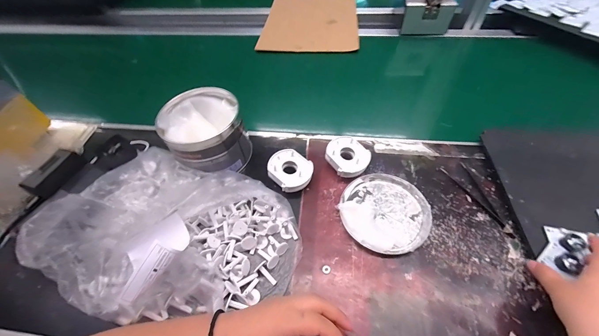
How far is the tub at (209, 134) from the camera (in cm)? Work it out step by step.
Opposite edges: (156, 131), (246, 132)
Physical span: about 15.1 cm
Apparent span = sqrt((246 - 156)^2 + (132 - 131)^2) = 90 px
Focal length: about 260 px
Distance = focal length * physical span / apparent span = 260 * 15.1 / 90 = 43.6 cm
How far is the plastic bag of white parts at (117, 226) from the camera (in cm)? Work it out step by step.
Opposite edges: (16, 253), (294, 214)
Physical span: about 37.8 cm
Apparent span = sqrt((294 - 16)^2 + (253 - 214)^2) = 281 px
Distance = focal length * physical span / apparent span = 260 * 37.8 / 281 = 35.0 cm
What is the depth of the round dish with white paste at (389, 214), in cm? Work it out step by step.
Opposite edges: (339, 214), (432, 214)
Physical span: about 13.9 cm
Apparent span = 432 - 339 = 93 px
Distance = focal length * physical span / apparent span = 260 * 13.9 / 93 = 38.9 cm
